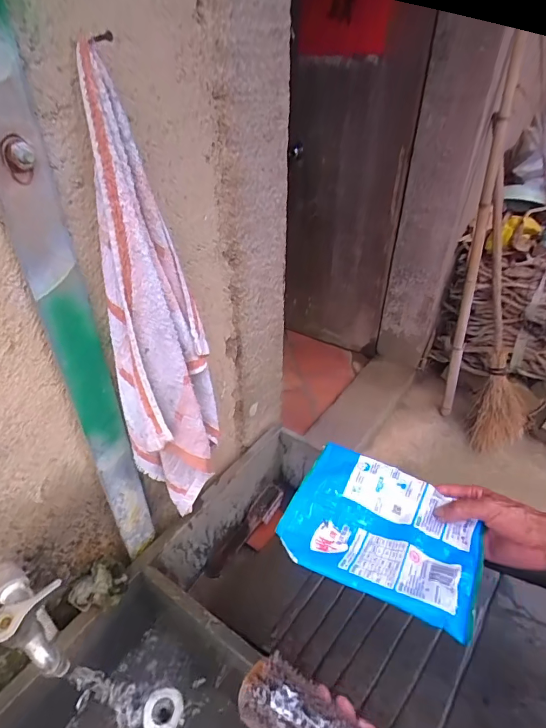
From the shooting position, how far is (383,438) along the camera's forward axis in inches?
71.98

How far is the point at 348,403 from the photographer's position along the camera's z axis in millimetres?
1948

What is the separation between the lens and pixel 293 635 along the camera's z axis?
633 millimetres

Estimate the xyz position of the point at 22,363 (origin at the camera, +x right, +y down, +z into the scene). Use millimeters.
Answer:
(-242, 0, 409)

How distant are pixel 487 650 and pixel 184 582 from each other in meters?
0.477

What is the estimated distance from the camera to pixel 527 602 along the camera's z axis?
57.7cm

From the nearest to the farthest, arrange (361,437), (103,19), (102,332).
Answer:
(103,19) → (102,332) → (361,437)

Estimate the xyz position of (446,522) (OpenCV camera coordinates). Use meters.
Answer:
(0.201, 0.184, 0.491)

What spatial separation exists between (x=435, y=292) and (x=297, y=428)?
928 millimetres

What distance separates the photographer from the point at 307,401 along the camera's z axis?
6.989 ft

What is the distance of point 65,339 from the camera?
432 millimetres

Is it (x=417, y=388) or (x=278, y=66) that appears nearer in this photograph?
(x=278, y=66)

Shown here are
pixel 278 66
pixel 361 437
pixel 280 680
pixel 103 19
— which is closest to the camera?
pixel 103 19

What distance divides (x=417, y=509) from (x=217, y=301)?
38.6cm

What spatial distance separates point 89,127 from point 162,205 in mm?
119

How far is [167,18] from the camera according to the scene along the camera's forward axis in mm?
397

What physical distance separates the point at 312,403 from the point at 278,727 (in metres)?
1.812

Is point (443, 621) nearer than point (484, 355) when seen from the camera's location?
Yes

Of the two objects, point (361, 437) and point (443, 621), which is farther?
point (361, 437)

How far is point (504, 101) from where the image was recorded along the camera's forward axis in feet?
5.315

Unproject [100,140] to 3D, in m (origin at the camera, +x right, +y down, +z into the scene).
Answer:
(-0.150, -0.194, 0.368)

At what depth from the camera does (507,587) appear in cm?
60.4

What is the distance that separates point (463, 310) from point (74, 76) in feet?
6.034
